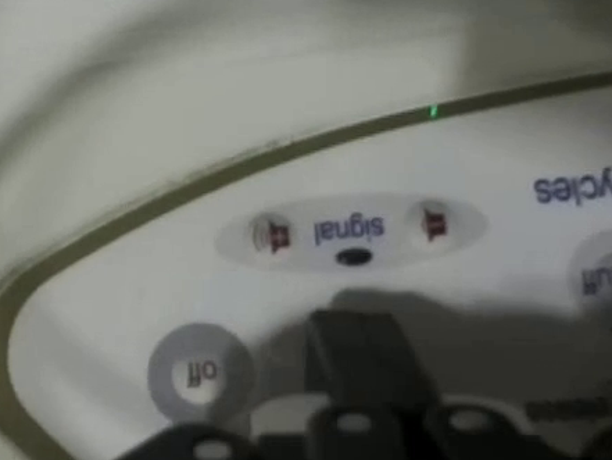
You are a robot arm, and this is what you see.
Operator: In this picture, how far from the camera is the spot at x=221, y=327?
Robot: 18 centimetres
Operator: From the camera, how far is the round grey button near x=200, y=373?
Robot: 18 centimetres
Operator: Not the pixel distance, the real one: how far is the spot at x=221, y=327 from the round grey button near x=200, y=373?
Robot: 1 centimetre
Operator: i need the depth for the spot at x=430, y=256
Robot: 18 centimetres
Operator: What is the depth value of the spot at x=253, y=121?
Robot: 19 centimetres
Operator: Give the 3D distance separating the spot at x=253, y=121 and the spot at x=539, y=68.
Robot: 5 centimetres
